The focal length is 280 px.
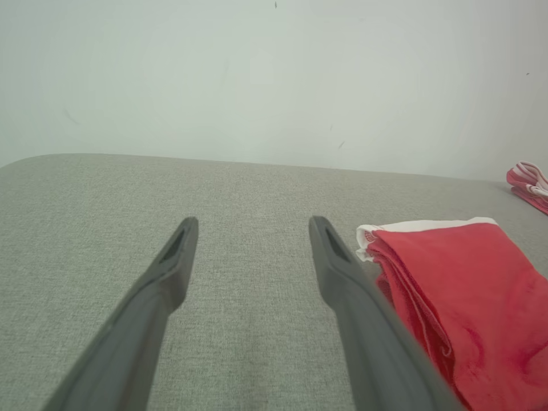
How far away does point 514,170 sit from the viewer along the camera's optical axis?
1.688ft

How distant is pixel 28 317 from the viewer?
174 mm

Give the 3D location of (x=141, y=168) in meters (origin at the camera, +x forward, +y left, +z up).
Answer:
(0.397, 0.198, 0.057)

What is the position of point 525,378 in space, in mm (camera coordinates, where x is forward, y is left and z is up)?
(166, -154, -105)

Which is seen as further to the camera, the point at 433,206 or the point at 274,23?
the point at 274,23

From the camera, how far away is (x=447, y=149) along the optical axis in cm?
71.0

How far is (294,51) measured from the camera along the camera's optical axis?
56.2cm

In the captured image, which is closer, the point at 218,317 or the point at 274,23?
the point at 218,317

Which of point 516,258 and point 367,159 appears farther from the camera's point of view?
point 367,159

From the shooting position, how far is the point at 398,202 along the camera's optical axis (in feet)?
1.31

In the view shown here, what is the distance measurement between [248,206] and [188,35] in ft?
1.33

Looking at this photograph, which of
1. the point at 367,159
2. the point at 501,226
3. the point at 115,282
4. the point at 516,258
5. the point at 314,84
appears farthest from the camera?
the point at 367,159

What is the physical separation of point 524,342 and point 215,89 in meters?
0.59

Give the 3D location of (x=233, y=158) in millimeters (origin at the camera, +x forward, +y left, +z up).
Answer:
(646, 96, 110)

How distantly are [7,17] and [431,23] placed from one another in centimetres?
81.3

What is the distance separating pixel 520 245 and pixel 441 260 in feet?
0.69

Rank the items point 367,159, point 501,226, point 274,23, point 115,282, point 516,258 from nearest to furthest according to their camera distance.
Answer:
point 115,282 → point 516,258 → point 501,226 → point 274,23 → point 367,159

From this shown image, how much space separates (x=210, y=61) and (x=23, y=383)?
0.57 metres

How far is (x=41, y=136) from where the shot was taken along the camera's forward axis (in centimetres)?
55.4

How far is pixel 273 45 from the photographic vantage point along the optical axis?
551mm

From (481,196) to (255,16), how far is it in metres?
0.51

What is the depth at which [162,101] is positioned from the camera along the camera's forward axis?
565 millimetres

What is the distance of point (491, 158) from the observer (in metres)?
0.74
